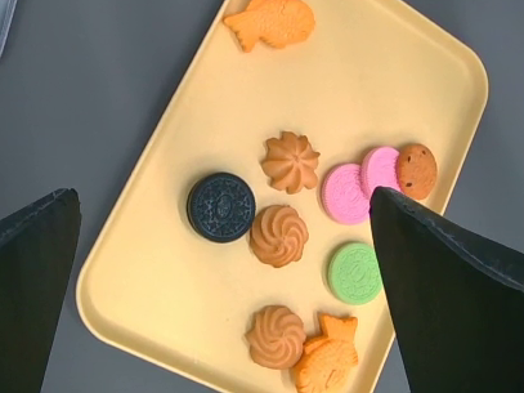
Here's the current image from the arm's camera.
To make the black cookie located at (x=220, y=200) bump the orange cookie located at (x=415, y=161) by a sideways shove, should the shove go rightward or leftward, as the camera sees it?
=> rightward
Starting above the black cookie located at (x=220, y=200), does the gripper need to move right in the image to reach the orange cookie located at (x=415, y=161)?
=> yes
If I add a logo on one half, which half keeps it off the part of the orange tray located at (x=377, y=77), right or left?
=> left
